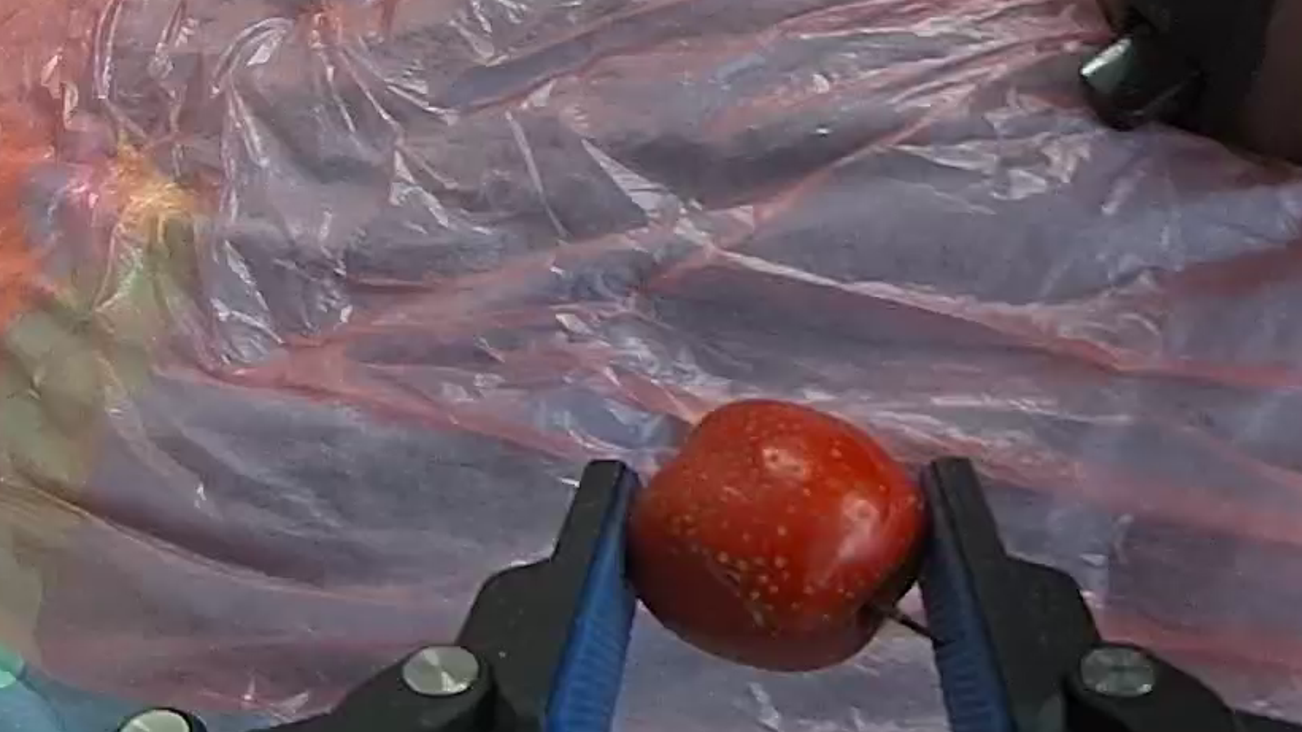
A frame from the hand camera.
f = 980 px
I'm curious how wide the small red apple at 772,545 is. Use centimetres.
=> 3 centimetres
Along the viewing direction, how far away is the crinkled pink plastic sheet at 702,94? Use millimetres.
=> 229 millimetres
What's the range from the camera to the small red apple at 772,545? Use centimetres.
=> 10 centimetres
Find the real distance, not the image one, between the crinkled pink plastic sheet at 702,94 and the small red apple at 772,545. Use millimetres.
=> 146 millimetres
